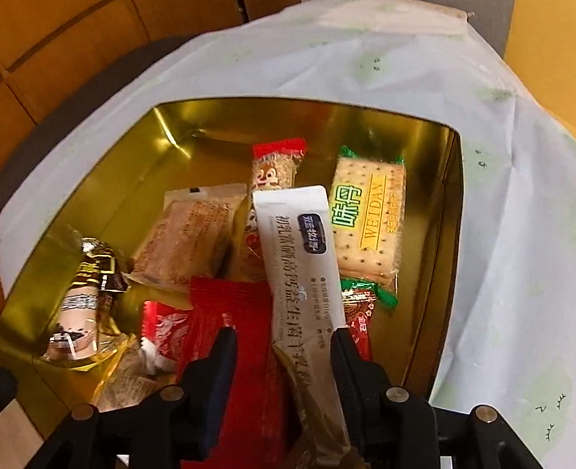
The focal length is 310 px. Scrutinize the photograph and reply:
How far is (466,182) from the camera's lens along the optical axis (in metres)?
0.206

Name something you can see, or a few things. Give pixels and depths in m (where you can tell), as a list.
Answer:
- long white sachet (300,251): 0.159 m
- red-tipped bar (276,166): 0.202 m
- gold tin (445,226)
- clear-wrapped biscuit pack (186,241)
- long red packet (236,355)
- green-edged cracker pack (368,216): 0.178 m

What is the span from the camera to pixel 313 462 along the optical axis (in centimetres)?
9.6

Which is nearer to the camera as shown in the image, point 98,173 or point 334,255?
point 334,255

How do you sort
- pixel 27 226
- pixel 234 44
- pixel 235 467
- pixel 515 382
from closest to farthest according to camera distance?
pixel 235 467 → pixel 515 382 → pixel 27 226 → pixel 234 44

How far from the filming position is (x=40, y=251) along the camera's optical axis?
18.8 cm

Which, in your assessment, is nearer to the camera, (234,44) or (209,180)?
(209,180)

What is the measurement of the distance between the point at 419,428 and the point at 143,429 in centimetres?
6.8

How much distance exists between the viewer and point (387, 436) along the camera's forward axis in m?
0.063

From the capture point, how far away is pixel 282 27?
458 millimetres

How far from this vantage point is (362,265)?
162 mm

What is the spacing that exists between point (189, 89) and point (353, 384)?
1.321ft

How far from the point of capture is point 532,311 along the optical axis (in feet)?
0.481

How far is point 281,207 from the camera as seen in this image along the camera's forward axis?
0.176 meters

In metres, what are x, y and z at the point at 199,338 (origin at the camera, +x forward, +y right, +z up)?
(0.142, -0.044, -0.052)

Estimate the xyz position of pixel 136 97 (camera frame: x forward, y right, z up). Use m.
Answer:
(0.396, -0.231, 0.215)

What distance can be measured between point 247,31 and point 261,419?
1.940 ft

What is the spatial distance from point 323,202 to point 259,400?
0.113 meters
